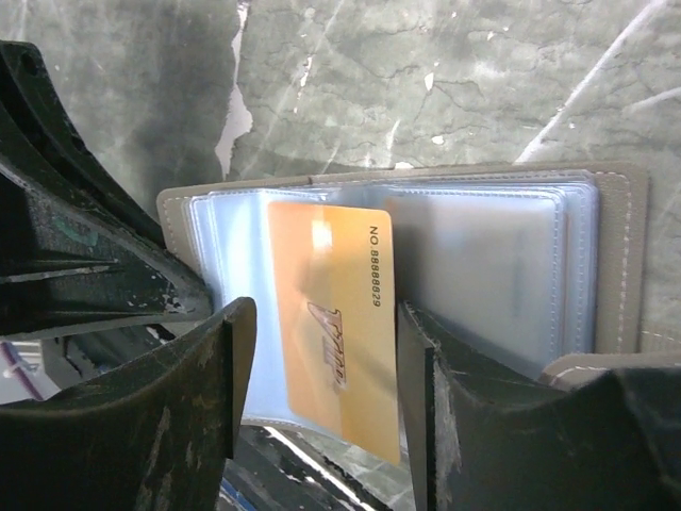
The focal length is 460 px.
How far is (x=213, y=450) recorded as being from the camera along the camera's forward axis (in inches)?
3.93

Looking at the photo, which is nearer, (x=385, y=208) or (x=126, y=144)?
(x=385, y=208)

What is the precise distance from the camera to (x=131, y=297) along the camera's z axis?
17.4cm

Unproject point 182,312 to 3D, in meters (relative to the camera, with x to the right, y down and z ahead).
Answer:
(-0.060, 0.022, 0.176)

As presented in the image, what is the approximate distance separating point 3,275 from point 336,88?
0.136 m

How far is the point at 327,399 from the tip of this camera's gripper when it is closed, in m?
0.039

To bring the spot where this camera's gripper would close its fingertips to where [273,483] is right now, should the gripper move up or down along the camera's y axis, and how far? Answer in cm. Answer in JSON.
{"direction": "down", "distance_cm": 9.9}

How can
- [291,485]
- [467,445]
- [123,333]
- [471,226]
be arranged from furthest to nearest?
[123,333], [291,485], [471,226], [467,445]

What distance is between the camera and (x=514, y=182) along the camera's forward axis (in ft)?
0.418

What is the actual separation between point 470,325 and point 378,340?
0.029m

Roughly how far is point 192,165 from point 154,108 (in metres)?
0.036

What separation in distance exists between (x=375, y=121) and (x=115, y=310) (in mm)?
120

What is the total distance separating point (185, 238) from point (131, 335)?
0.142m

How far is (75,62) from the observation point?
0.255 meters

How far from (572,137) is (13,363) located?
0.491 m

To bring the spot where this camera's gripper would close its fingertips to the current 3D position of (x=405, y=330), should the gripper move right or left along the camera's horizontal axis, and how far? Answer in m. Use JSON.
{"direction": "right", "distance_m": 0.022}

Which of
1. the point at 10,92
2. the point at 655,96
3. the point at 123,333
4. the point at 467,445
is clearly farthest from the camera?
the point at 123,333

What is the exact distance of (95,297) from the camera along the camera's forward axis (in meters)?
0.175

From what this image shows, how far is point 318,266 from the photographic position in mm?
156

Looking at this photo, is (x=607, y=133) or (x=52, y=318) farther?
(x=52, y=318)

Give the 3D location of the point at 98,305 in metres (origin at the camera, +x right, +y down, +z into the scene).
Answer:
(-0.093, 0.019, 0.176)

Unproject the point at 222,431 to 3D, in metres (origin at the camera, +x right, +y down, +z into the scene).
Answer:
(-0.027, 0.041, 0.108)

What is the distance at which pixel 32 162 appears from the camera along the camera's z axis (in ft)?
0.504

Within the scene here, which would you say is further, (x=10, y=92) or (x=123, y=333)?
(x=123, y=333)

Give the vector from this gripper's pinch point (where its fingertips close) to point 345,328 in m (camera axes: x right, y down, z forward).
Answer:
(0.007, 0.006, 0.005)

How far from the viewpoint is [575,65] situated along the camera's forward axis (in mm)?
116

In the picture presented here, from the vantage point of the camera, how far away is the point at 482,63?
129mm
